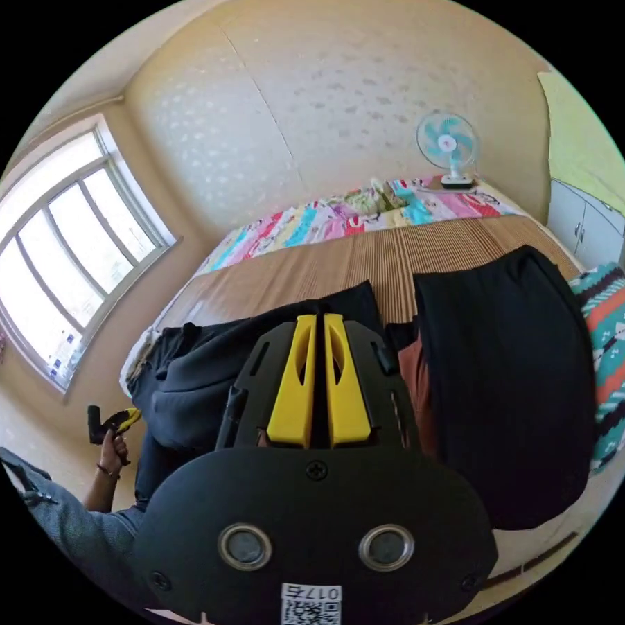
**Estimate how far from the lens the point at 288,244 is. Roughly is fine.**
About 107 centimetres.

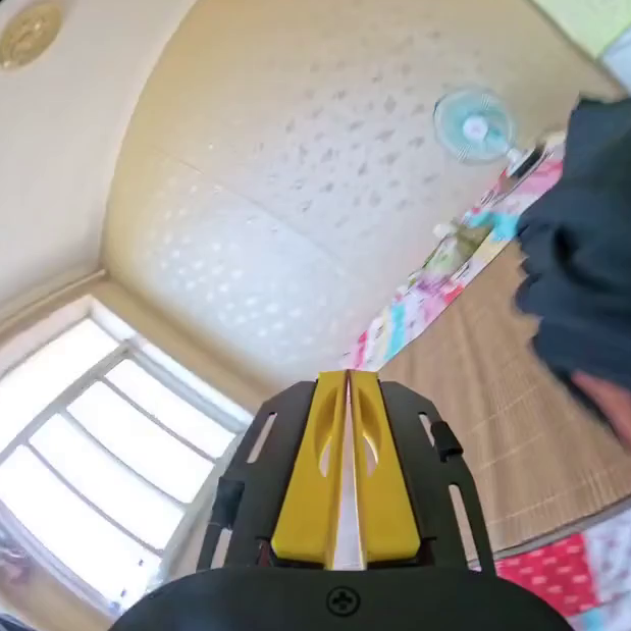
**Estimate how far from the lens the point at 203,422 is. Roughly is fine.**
About 239 centimetres.

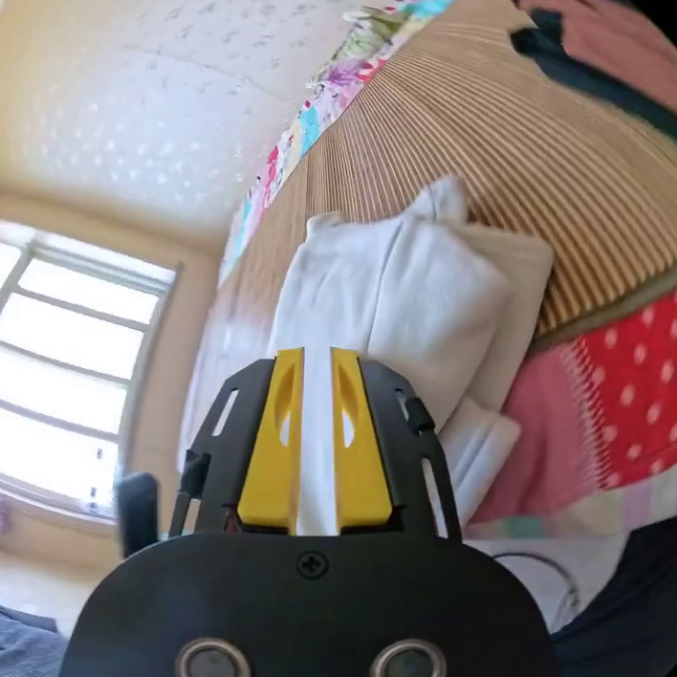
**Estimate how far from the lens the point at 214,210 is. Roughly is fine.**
About 163 centimetres.

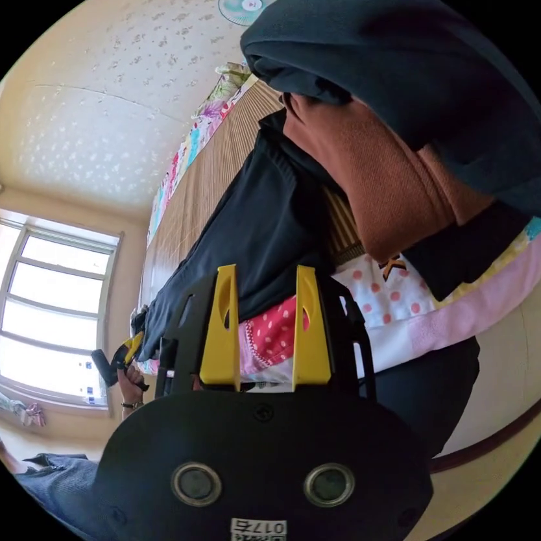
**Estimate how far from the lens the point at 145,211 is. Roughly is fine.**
About 193 centimetres.

